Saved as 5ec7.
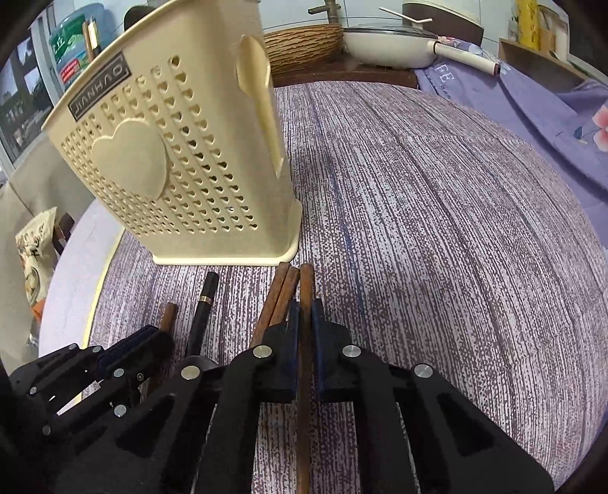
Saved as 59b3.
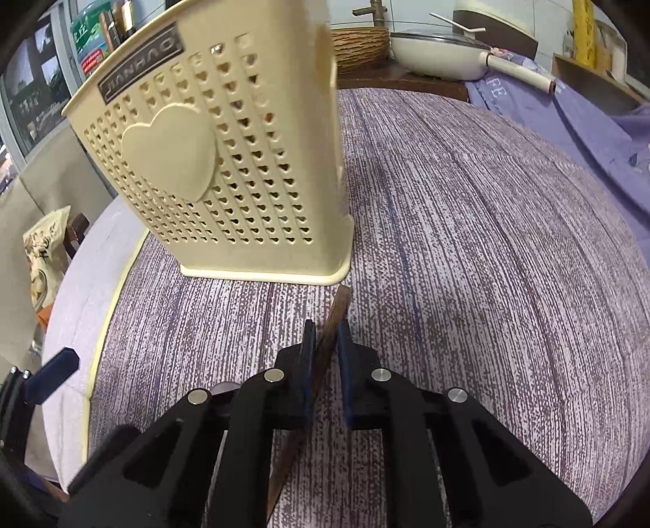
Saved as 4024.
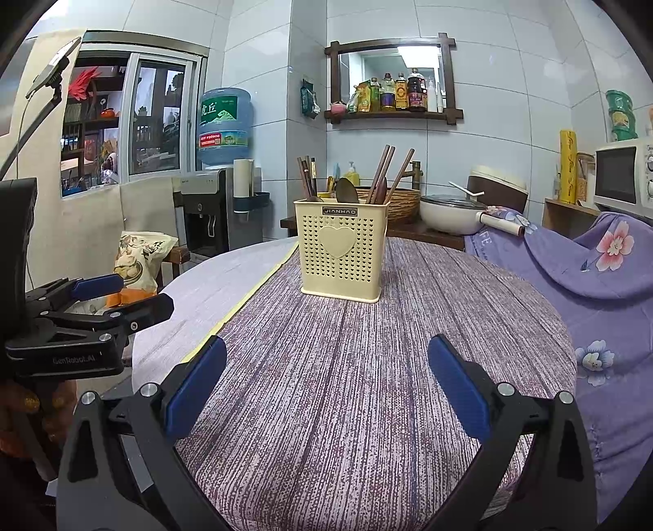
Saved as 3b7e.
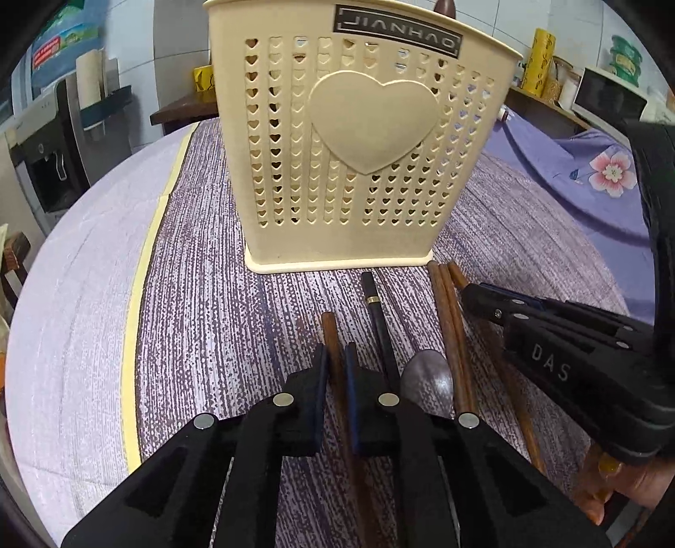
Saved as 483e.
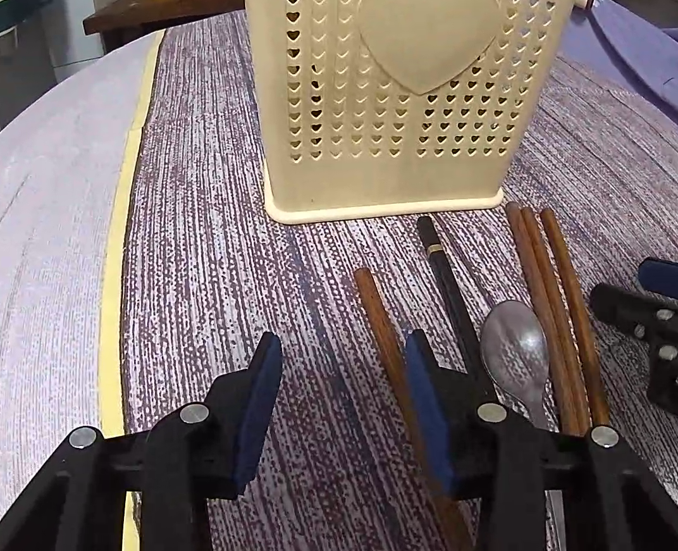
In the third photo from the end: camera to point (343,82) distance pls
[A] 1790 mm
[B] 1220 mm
[B] 1220 mm
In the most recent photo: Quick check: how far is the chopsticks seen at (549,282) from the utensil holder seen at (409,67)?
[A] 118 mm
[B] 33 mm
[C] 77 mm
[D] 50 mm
[A] 118 mm
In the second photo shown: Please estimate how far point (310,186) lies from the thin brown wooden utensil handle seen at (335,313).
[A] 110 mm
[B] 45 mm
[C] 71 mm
[C] 71 mm
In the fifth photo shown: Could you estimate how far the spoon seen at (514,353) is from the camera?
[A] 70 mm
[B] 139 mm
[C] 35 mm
[B] 139 mm
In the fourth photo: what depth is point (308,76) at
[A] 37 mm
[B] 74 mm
[B] 74 mm
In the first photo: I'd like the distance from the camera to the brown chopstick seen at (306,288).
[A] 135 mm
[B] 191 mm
[A] 135 mm
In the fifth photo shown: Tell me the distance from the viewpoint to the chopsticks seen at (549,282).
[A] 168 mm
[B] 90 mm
[A] 168 mm
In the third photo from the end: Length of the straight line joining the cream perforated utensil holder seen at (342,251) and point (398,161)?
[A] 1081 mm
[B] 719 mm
[A] 1081 mm
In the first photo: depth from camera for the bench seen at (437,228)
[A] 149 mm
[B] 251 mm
[A] 149 mm
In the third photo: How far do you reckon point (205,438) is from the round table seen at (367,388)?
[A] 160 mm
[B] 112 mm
[A] 160 mm
